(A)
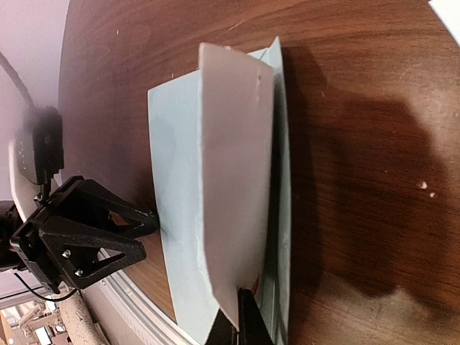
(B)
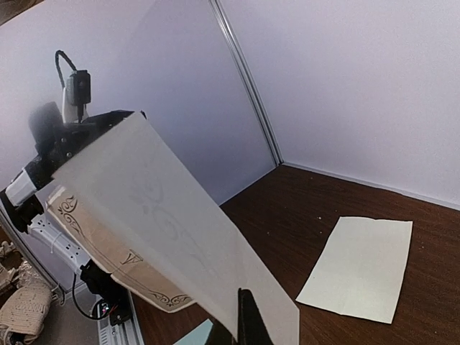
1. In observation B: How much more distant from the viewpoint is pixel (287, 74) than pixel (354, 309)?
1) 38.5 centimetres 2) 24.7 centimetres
1)
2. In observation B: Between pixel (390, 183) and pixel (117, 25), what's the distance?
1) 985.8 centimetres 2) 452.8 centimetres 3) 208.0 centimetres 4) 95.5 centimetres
4)
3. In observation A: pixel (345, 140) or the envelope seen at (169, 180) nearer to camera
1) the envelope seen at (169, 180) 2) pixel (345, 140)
2)
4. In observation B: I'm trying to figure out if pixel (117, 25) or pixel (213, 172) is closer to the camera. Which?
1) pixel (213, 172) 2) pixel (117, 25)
2)
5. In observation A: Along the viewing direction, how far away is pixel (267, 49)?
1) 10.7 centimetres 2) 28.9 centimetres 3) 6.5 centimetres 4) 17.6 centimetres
1)
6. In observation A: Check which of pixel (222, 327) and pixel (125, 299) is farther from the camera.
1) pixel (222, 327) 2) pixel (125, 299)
2)
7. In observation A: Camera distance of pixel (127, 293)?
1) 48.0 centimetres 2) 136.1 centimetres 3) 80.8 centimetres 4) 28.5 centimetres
4)
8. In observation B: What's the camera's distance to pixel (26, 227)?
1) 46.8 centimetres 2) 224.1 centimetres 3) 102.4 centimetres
1)
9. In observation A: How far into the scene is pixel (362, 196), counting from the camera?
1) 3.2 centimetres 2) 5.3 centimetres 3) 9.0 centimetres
3)
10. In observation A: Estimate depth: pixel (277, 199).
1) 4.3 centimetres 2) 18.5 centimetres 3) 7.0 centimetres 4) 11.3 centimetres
4)
